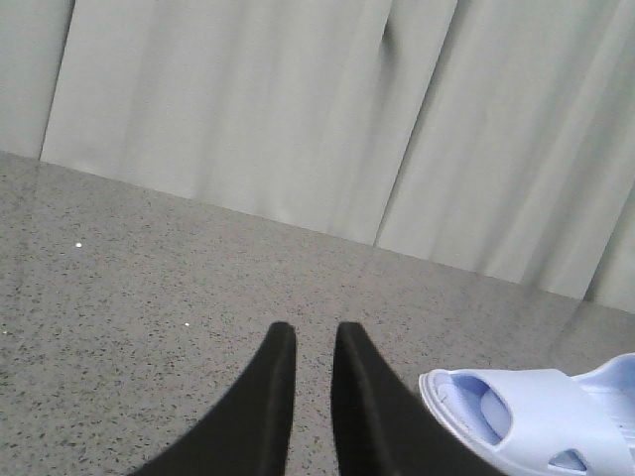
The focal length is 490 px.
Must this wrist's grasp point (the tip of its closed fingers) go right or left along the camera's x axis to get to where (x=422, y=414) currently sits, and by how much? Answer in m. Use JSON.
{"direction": "right", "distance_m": 0.017}

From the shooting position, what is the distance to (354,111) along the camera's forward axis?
0.635m

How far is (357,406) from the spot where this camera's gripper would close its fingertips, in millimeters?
33

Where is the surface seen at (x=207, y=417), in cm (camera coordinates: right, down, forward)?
(-1.7, 3.0, 7.4)

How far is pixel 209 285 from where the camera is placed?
1.436 feet

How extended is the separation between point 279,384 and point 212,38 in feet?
1.805

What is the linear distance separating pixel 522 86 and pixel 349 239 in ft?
1.056

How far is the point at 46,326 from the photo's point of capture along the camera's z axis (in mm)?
318

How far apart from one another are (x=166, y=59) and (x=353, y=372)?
544mm

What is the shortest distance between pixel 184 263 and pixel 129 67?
0.246 m

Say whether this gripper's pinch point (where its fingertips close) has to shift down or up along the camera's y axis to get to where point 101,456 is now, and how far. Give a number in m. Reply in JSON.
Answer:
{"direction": "down", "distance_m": 0.085}

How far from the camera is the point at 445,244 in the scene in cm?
74.8

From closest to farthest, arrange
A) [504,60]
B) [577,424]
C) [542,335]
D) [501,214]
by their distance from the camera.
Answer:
[577,424] → [542,335] → [504,60] → [501,214]

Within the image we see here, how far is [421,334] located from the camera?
19.20 inches

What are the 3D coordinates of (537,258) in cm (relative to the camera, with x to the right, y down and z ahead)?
(35.1, 6.4, 78.9)

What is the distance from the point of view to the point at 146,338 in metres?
0.340

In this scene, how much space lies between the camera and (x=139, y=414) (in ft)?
0.908

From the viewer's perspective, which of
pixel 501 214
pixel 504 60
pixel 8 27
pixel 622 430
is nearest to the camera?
pixel 622 430

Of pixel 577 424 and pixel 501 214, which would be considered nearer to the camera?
pixel 577 424

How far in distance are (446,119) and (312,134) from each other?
183 mm

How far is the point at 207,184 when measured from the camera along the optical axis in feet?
2.109

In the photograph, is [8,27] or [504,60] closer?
[8,27]

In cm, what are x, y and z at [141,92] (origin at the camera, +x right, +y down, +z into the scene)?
(-20.3, -14.4, 56.6)

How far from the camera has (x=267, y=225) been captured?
2.070 feet

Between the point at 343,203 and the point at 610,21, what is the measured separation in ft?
1.425

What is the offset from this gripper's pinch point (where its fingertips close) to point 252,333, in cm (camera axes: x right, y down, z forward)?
(-5.2, 5.9, 27.3)

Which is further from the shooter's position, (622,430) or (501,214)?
(501,214)
